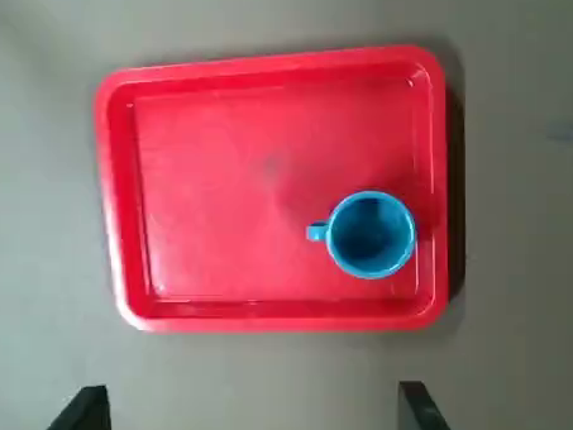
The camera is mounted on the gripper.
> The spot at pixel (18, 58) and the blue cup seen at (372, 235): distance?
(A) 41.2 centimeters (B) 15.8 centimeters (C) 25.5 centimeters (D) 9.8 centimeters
(A) 41.2 centimeters
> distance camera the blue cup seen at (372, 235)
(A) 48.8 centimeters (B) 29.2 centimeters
(A) 48.8 centimeters
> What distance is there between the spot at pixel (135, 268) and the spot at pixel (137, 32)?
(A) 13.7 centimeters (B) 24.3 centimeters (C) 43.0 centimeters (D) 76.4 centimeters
(B) 24.3 centimeters
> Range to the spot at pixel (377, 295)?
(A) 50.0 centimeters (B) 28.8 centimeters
(A) 50.0 centimeters
